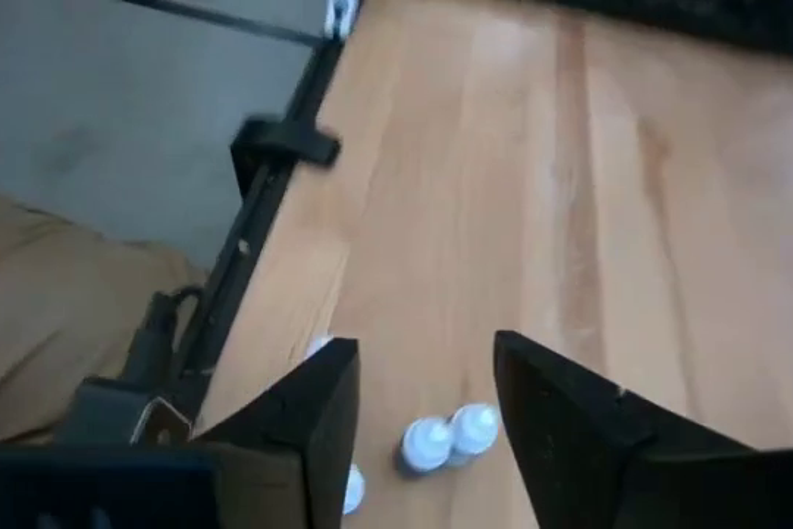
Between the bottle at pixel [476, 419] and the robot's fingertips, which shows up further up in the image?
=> The robot's fingertips.
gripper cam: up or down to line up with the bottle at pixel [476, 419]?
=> Down.
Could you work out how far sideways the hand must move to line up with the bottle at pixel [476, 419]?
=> 2.3 centimeters to the right.
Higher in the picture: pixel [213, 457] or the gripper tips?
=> The gripper tips.
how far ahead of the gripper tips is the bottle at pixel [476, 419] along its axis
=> 4.8 centimeters.
